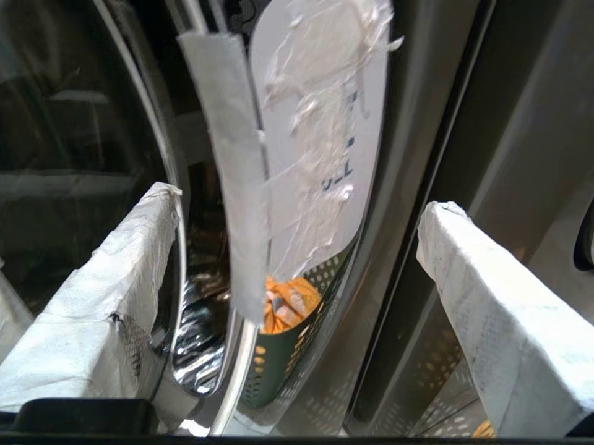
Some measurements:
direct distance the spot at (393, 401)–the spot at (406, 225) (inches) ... 9.8
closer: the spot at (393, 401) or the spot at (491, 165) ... spot at (491, 165)
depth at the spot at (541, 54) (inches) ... 7.3
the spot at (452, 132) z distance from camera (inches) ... 8.5
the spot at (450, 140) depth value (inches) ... 8.6
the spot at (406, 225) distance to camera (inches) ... 10.1
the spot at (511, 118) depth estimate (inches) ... 8.2
